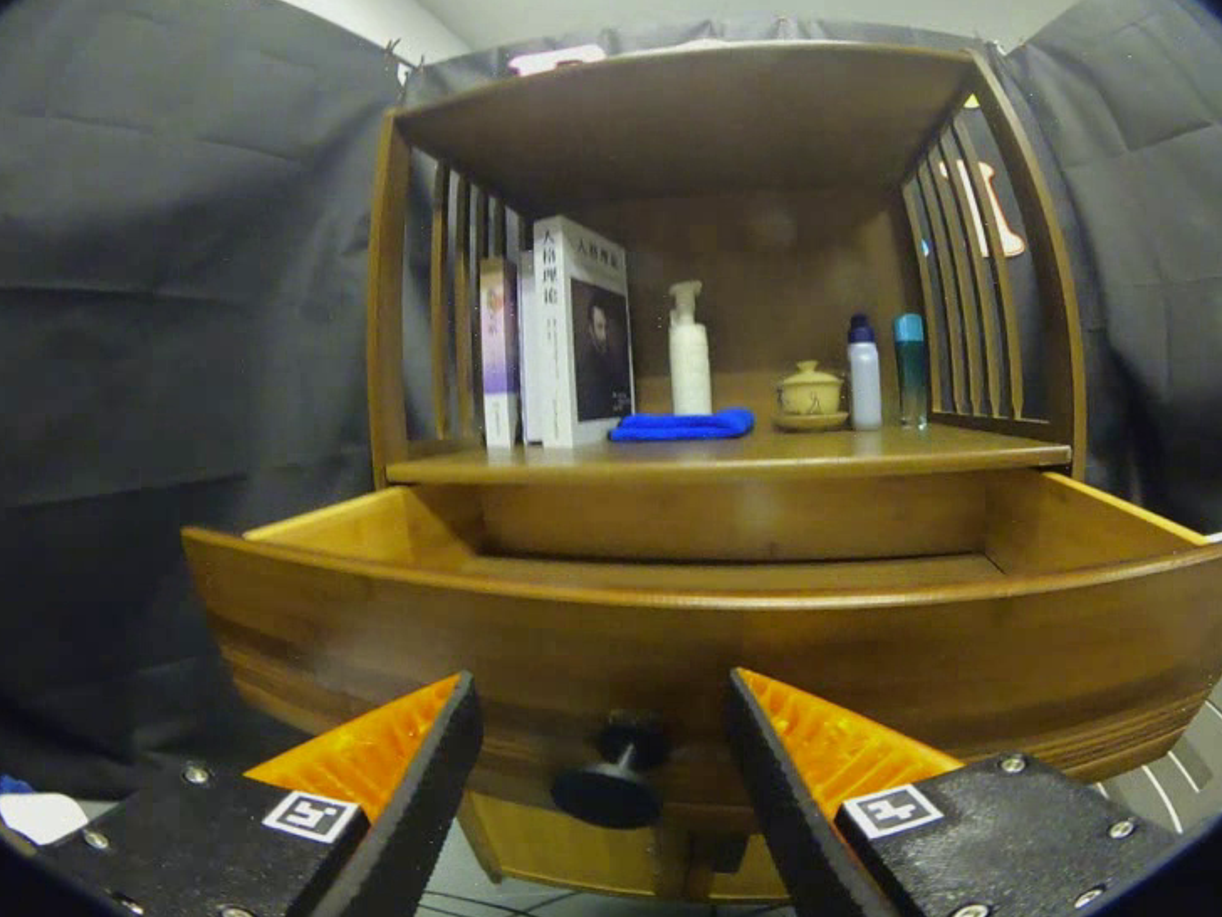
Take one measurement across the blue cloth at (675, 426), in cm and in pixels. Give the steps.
Actual span ≈ 14.4 cm
Opposite edges: (611, 430), (753, 422)
Span in the image = √((753 - 611)² + (430 - 422)²) = 142 px
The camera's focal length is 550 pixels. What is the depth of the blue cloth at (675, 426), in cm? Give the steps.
Depth = focal length × actual span / span in the image = 550 × 14.4 / 142 = 55.8 cm
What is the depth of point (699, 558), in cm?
47.0
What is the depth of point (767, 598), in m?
0.160
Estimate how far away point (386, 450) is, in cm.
42.5
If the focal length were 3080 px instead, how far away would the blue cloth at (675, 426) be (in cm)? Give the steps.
Depth = focal length × actual span / span in the image = 3080 × 14.4 / 142 = 312.3 cm
